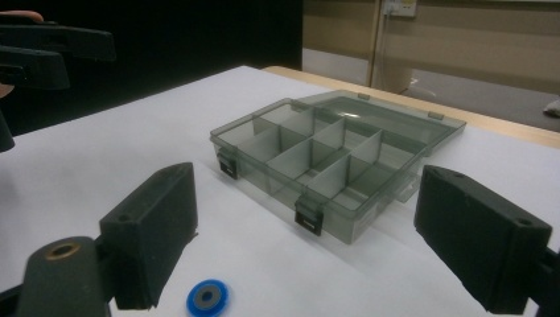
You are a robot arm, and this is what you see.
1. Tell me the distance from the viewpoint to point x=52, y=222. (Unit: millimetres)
278
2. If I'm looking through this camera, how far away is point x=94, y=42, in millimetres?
258
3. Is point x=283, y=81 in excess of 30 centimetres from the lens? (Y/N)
Y
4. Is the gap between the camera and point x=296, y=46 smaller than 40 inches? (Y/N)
N
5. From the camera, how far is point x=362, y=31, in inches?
67.9
